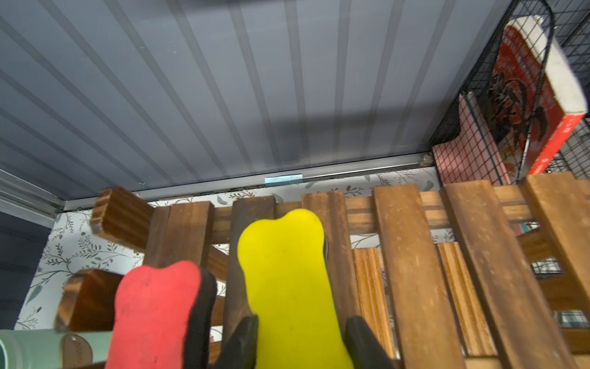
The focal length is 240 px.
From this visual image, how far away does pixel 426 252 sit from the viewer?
11.8 centimetres

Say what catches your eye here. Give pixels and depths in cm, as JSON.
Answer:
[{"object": "shelf", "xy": [419, 276], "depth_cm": 11.3}, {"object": "yellow eraser", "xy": [291, 276], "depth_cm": 9.5}]

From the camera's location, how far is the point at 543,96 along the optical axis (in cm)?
22.5

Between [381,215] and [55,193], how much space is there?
2.178 ft

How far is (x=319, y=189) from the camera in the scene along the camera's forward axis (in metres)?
0.438

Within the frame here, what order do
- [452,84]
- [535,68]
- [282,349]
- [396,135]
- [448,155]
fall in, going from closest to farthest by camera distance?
[282,349] < [535,68] < [452,84] < [448,155] < [396,135]

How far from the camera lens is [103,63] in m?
0.292

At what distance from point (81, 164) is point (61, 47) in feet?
0.773

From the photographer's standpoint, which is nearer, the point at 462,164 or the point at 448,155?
the point at 462,164

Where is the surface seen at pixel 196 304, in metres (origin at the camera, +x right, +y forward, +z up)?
(-0.040, 0.095, -0.046)

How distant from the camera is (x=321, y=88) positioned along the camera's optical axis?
0.335 metres

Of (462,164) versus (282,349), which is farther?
(462,164)

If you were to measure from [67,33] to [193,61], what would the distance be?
4.89 inches

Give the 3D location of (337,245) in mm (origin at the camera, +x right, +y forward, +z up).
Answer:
(23, 124, -31)

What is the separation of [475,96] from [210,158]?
0.445 metres

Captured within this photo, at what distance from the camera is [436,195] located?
0.451 ft

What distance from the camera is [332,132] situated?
40.9 cm

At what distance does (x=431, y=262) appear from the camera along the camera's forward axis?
0.379 feet
